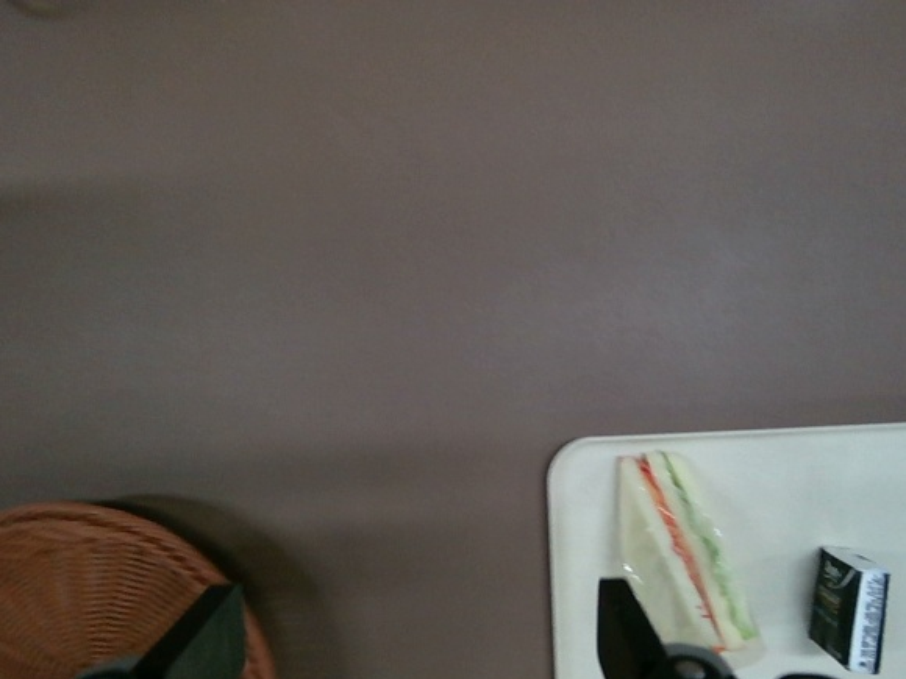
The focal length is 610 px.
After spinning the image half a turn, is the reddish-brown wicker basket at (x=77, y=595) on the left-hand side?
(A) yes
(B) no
(B) no
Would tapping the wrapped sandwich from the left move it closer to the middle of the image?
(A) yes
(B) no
(B) no
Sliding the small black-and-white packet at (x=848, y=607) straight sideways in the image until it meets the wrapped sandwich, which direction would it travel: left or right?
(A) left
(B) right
(A) left
